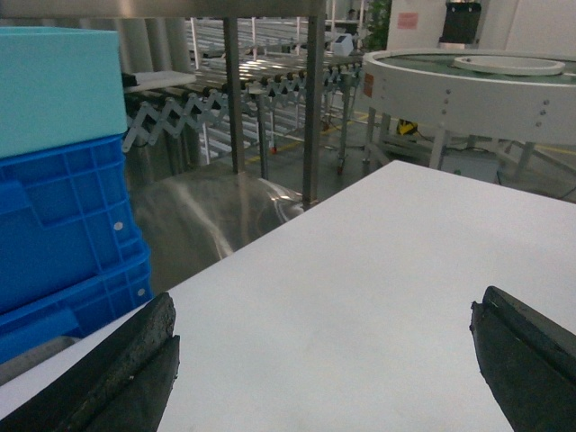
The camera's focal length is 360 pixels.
> Teleop question: on the wrist feed, do I drive up or down to aim at the teal box at (54, 81)? Answer in a sentence.
For the fingers to point right at the teal box at (54, 81), the wrist-cam view says move up.
> would 0.1 m of forward travel leave the gripper short of the teal box at (54, 81)
yes
> How far do the fingertips need to slide left or right to match up with the teal box at (54, 81)? Answer in a sentence.
Relative to the jaws, the side-to-side position of the teal box at (54, 81) is 0.234 m to the left.
